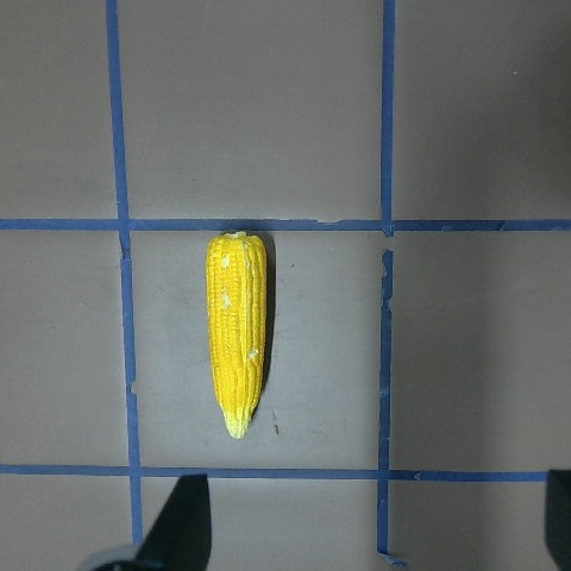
<question>With depth held fixed, what translation aligns the gripper with the corn at 236,262?</question>
<answer>Left by 0.092 m and up by 0.045 m</answer>
<question>How far must you still advance to be level with the corn at 236,262?</question>
<answer>0.300 m</answer>
